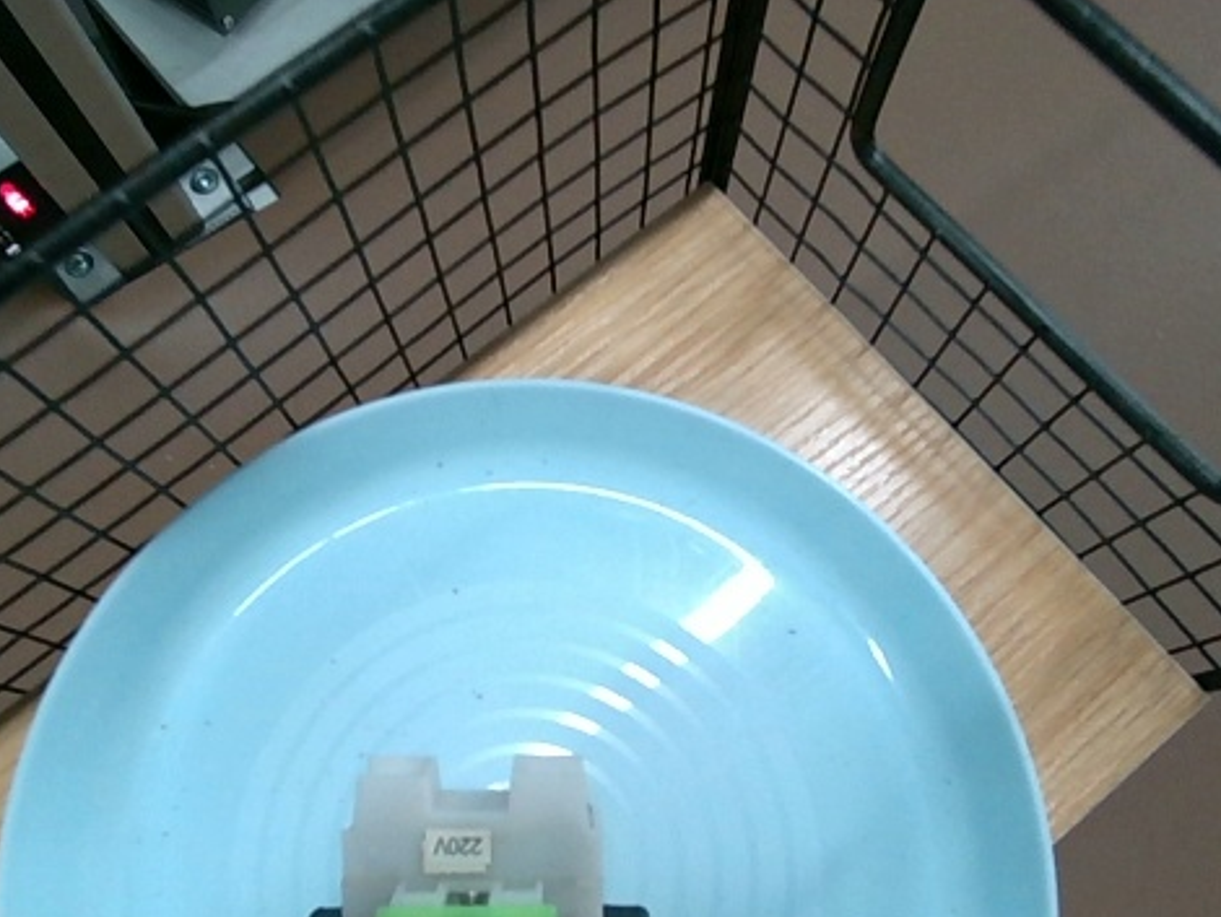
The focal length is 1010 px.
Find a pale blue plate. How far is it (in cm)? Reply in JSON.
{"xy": [468, 575], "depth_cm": 20.4}
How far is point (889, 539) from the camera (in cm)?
19.2
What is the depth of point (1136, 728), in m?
0.20
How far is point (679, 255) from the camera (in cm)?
23.6
